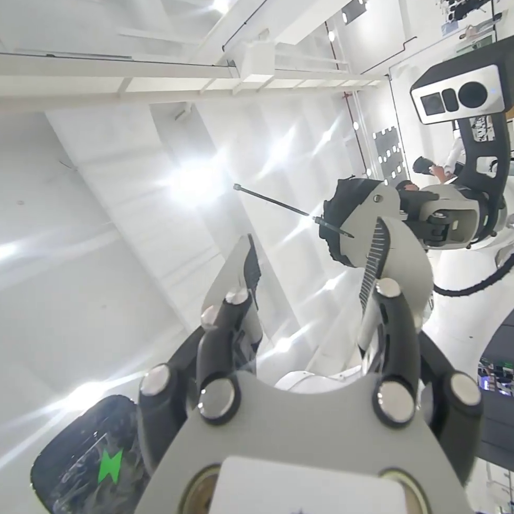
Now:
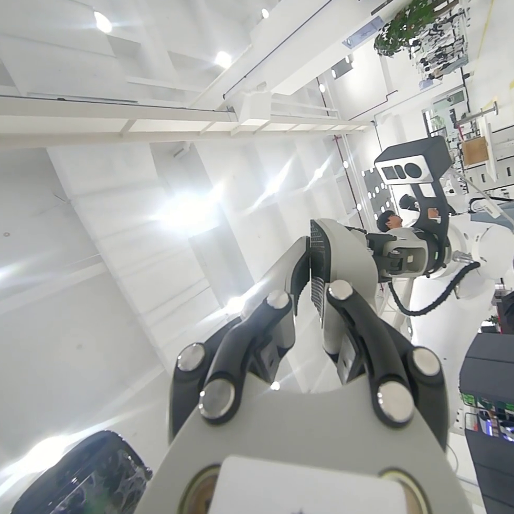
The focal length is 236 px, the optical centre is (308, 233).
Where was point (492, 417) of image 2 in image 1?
[490, 374]
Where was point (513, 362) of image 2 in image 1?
out of view
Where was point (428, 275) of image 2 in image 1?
[469, 245]
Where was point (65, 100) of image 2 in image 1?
[55, 56]
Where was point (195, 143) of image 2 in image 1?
[196, 104]
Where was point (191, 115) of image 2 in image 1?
[189, 71]
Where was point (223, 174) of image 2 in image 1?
[226, 138]
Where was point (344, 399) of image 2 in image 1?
on the gripper
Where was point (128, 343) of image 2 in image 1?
[148, 305]
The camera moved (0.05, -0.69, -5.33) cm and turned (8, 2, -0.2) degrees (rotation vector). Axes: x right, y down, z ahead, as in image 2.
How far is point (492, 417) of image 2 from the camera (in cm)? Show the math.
Same point in image 1: (490, 374)
Lens distortion: small
Without the rotation = (490, 374) rotated by (-8, -2, 0.2) degrees = (494, 419)
Disparity in x = 494 - 492 = 2 px, too small to triangulate
Depth by eye ≈ 383.5 cm
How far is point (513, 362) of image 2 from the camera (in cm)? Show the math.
Same point in image 1: out of view, so can't triangulate
Depth by eye ≈ 382.4 cm
